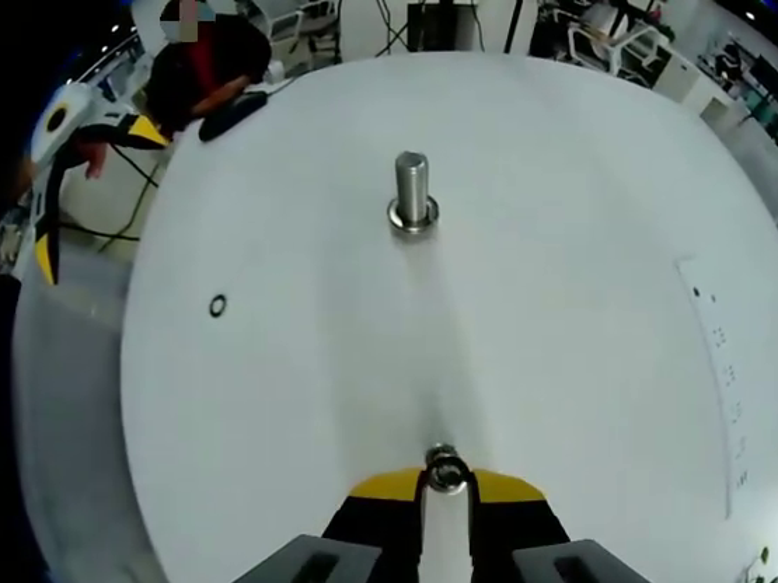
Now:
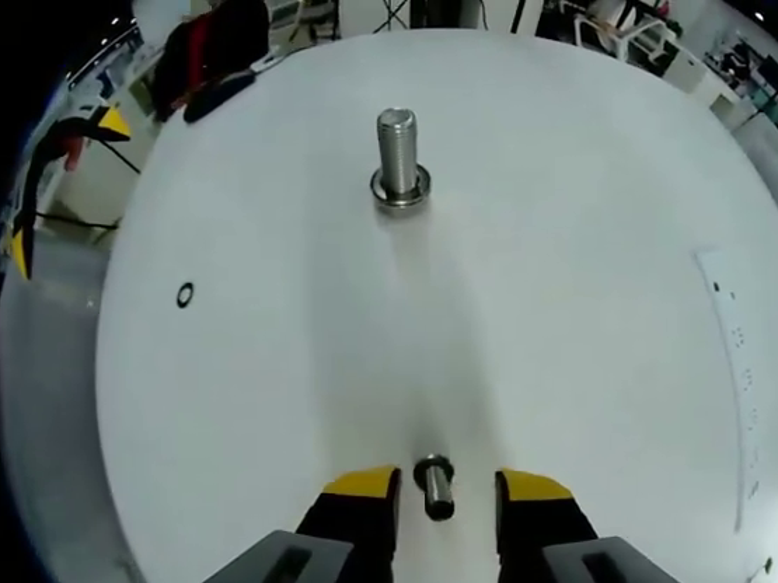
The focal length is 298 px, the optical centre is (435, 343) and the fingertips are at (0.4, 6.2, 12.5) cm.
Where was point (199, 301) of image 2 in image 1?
[230, 313]
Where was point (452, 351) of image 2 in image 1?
[454, 362]
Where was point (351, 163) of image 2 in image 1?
[365, 187]
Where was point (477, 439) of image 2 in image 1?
[478, 441]
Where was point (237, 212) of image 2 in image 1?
[262, 231]
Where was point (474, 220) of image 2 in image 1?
[475, 242]
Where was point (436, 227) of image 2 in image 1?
[443, 248]
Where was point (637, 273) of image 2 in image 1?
[620, 284]
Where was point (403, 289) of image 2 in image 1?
[415, 304]
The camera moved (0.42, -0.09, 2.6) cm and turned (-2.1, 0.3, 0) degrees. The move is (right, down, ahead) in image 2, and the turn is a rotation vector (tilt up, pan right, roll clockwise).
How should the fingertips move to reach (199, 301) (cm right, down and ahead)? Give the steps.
Same point in image 1: (230, 313)
Lens distortion: too large to triangulate
Depth by eye: about 15.4 cm
Right of the camera: about -16.0 cm
Down from the camera: about -2.8 cm
From the fingertips = (right, down, depth) - fingertips = (-16.0, -2.8, 15.4) - (0.4, 6.2, 12.5) = (-16.4, -9.0, 2.9) cm
Between the fingers? no
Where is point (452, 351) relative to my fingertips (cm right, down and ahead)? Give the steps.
Same point in image 1: (454, 362)
Lens distortion: small
Corrected for the turn = (454, 362) rotated by (2.1, -0.3, 0) degrees = (452, 351)
Shift in x = 452 - 452 = 0 px, too small to triangulate
Depth by eye: about 15.5 cm
Right of the camera = (x - centre x) * depth / focal length = (452 - 435) * 15.5 / 298 = 0.9 cm
Down from the camera = (y - centre y) * depth / focal length = (351 - 343) * 15.5 / 298 = 0.4 cm
From the fingertips = (right, down, depth) - fingertips = (0.9, 0.4, 15.5) - (0.4, 6.2, 12.5) = (0.5, -5.8, 3.0) cm
Between the fingers? no
